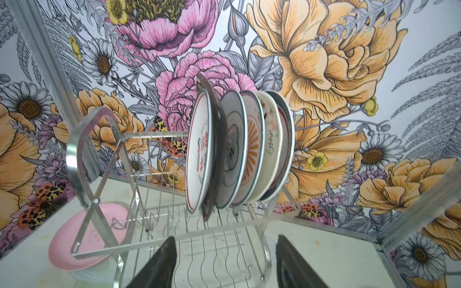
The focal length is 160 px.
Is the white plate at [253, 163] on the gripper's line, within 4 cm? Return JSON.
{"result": false}
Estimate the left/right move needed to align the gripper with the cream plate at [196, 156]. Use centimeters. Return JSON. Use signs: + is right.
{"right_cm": -6.3}
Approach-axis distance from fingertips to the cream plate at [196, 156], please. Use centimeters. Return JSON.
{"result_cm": 25.9}
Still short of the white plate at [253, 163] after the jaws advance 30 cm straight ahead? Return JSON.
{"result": false}
